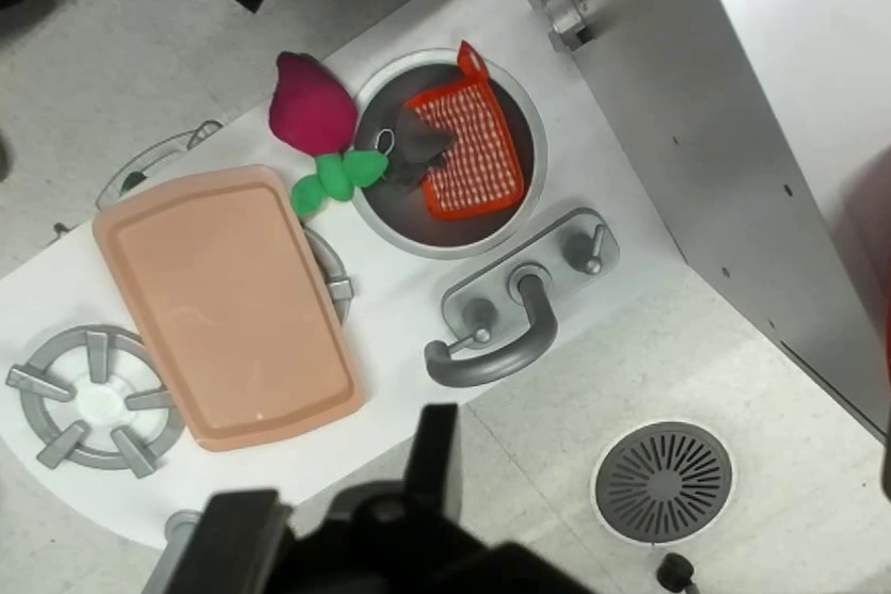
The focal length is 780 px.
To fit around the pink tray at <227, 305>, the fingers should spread 0.149 meters.
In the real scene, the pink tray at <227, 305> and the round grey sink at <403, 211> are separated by 0.160 meters, point to point.
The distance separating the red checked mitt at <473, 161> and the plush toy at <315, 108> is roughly 0.132 meters.
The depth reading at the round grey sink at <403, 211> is 0.653 meters.
